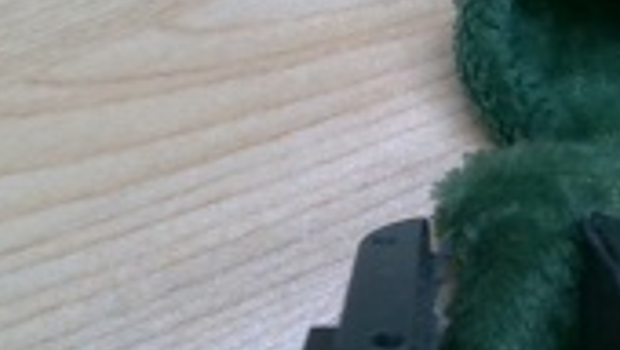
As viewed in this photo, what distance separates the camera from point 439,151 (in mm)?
124

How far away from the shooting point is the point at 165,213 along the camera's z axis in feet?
0.392

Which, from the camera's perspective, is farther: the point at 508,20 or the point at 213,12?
the point at 213,12

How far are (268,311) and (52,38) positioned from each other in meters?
0.056

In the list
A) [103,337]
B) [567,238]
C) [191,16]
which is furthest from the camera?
[191,16]

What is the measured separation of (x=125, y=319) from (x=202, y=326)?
10 mm

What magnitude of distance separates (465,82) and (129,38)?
2.12 inches

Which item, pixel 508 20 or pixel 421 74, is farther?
pixel 421 74

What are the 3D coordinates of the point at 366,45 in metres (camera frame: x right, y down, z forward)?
(0.010, -0.021, 0.133)

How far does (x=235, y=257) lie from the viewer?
0.116 meters

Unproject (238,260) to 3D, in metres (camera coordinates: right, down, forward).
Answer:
(-0.010, 0.013, 0.116)

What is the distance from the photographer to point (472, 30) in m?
0.106

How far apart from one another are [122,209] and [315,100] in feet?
0.111

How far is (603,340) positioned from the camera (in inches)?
3.04

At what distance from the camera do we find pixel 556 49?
111 millimetres

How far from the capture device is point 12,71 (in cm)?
13.0

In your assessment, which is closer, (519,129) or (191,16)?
(519,129)

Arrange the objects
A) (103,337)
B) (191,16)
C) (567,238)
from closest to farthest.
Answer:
(567,238) → (103,337) → (191,16)

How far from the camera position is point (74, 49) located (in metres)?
0.132

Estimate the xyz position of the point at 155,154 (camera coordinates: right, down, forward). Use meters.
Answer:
(-0.023, -0.003, 0.124)

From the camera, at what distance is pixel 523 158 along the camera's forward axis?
0.314ft

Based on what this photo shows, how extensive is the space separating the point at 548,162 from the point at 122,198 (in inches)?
2.44
